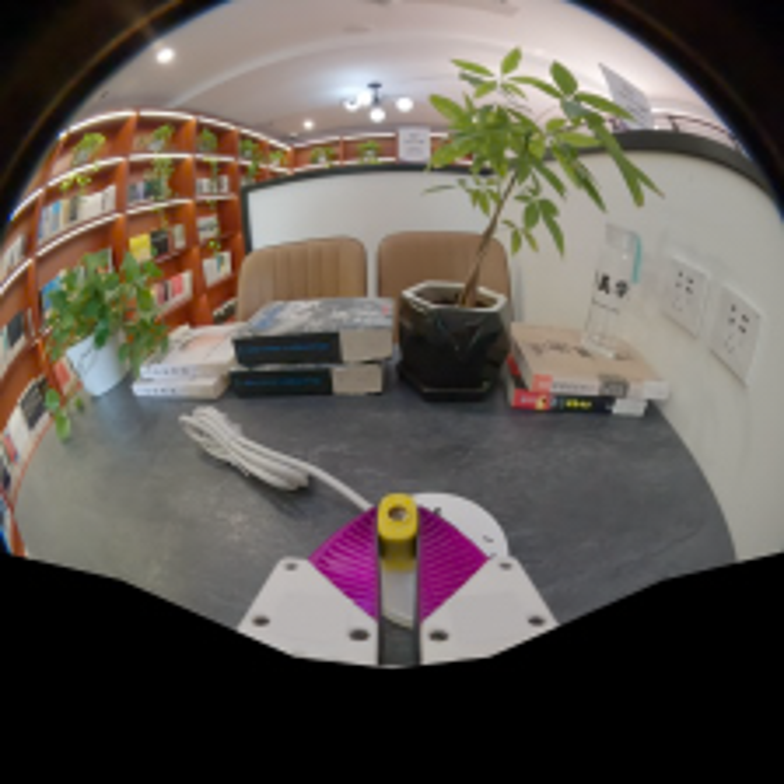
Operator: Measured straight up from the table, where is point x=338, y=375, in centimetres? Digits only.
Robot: 3.0
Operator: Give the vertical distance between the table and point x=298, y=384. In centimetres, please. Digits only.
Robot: 1.9
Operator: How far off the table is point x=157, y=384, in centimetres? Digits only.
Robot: 2.3
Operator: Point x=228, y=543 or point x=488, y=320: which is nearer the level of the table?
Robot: point x=228, y=543
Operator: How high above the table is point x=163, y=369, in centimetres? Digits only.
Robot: 4.3
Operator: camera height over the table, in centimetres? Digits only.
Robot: 21.5
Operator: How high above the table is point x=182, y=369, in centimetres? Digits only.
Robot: 4.2
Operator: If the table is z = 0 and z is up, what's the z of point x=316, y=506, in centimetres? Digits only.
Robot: 0.0
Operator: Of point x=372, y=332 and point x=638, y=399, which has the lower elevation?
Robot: point x=638, y=399
